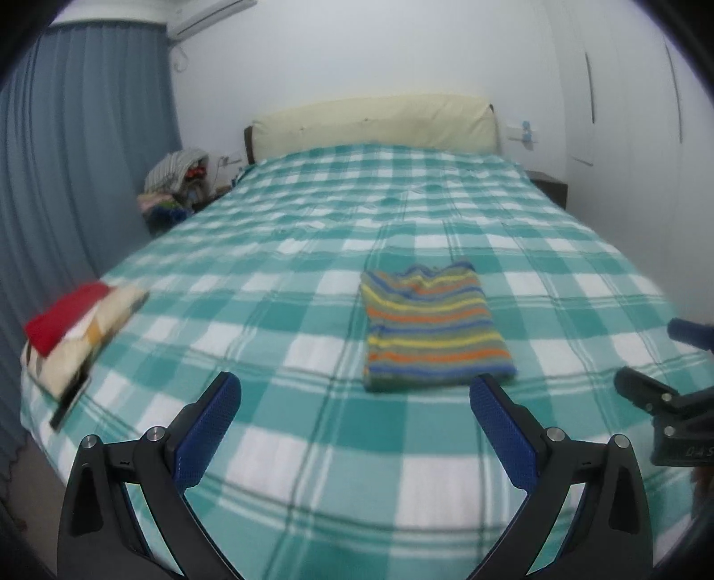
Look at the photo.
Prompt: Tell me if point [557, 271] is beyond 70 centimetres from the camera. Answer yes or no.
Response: No

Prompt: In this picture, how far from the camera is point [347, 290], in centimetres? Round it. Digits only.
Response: 47

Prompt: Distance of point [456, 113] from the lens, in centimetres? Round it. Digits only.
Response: 132

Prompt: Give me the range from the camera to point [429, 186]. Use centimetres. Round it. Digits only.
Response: 111

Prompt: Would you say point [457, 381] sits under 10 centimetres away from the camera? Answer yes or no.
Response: No

